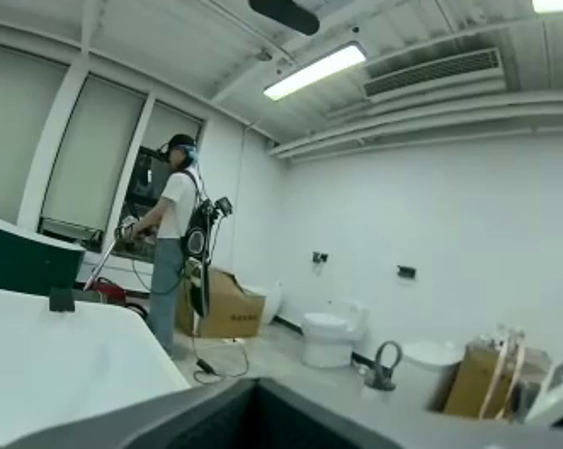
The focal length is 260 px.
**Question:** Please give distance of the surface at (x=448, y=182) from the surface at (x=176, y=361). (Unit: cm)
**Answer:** 279.6 centimetres.

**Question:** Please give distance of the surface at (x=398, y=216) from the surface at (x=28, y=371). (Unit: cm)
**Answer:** 294.5 centimetres.

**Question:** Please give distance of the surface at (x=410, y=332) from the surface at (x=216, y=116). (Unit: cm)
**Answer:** 345.6 centimetres.

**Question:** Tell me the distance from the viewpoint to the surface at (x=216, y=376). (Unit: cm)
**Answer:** 143.5 centimetres.

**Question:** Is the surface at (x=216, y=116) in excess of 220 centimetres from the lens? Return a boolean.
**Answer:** True

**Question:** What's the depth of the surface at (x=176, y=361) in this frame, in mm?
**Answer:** 1480 millimetres.

